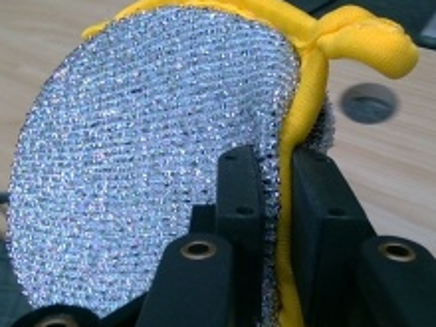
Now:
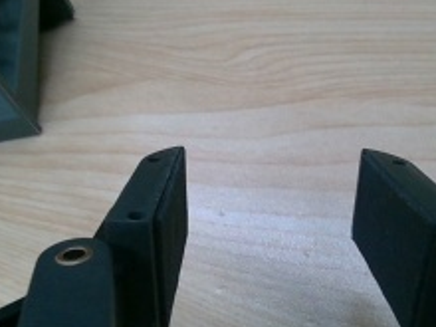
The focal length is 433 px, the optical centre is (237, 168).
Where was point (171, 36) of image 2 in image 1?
out of view
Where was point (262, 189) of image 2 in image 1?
out of view
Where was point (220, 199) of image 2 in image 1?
out of view
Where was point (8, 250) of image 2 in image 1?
out of view
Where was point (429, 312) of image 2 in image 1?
on the gripper
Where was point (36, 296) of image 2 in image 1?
on the gripper
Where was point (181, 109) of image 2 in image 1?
out of view
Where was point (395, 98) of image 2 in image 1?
out of view
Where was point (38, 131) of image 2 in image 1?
out of view
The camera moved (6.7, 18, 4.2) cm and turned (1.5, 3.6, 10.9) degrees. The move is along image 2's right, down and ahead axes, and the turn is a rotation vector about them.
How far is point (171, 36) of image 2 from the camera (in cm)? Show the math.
In image 1: out of view, so can't triangulate
Estimated depth ≈ 22.1 cm
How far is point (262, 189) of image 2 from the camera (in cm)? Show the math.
In image 1: out of view, so can't triangulate
Estimated depth ≈ 15.9 cm
